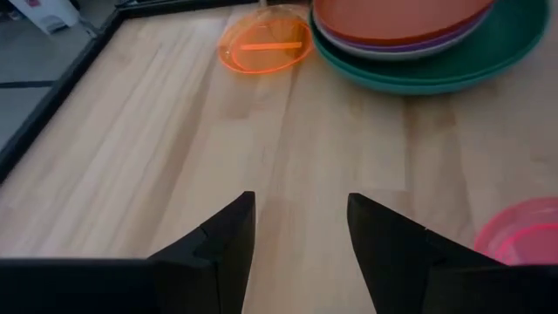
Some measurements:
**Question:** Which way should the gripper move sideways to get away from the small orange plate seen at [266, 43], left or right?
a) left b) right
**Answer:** b)

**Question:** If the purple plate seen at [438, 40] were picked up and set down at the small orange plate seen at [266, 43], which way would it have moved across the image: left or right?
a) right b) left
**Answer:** b)

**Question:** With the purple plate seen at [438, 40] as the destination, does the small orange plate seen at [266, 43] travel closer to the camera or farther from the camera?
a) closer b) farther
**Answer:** a)

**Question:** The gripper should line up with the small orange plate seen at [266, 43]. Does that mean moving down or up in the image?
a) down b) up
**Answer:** b)

